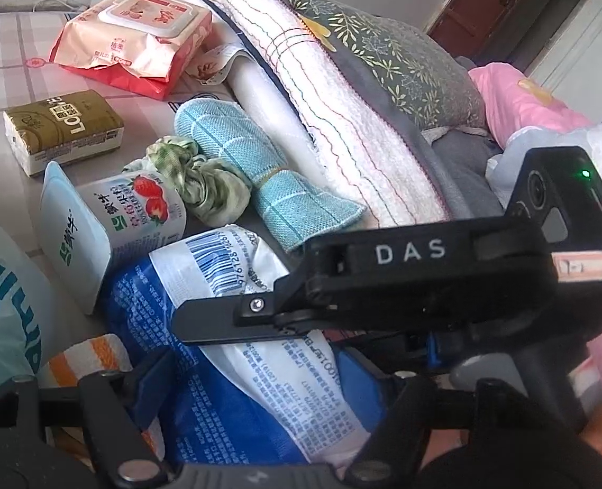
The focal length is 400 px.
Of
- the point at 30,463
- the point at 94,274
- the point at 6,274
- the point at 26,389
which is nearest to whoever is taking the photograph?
the point at 30,463

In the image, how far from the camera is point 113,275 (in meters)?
0.15

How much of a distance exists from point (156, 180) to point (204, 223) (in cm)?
5.1

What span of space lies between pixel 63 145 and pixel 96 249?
9.8 centimetres

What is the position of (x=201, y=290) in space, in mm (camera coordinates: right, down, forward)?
(-38, 17, 146)

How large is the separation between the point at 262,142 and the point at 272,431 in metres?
0.18

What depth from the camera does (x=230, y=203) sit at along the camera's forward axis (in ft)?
0.74

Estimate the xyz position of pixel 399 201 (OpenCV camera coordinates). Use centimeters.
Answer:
(6.9, -3.0, 27.1)

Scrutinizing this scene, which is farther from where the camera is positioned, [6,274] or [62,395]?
[6,274]

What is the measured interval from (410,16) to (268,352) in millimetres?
2628

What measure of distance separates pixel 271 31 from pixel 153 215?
269 mm

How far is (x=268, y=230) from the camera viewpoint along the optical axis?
0.796ft

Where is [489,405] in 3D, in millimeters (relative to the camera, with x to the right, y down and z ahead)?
(45, 36, 79)

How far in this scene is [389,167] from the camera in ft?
0.95

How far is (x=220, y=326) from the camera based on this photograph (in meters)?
0.13

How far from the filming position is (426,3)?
2107 millimetres

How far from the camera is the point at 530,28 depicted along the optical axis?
6.462 ft

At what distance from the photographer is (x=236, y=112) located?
0.875 feet

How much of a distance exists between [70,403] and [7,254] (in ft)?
0.24

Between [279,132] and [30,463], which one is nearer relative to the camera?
[30,463]

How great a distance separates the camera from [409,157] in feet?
1.00

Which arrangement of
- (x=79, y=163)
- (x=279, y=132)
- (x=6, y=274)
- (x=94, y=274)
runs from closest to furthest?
(x=6, y=274)
(x=94, y=274)
(x=79, y=163)
(x=279, y=132)
